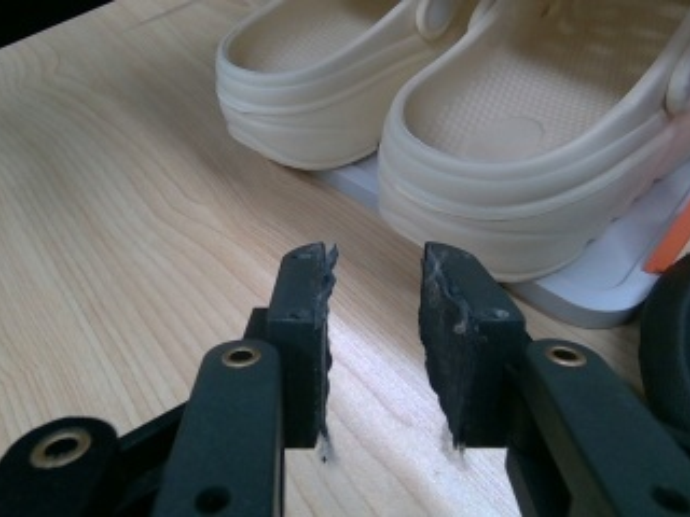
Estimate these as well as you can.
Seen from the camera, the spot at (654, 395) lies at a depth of 144 mm.
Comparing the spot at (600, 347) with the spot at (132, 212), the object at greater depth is the spot at (132, 212).
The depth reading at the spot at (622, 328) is 176 mm.
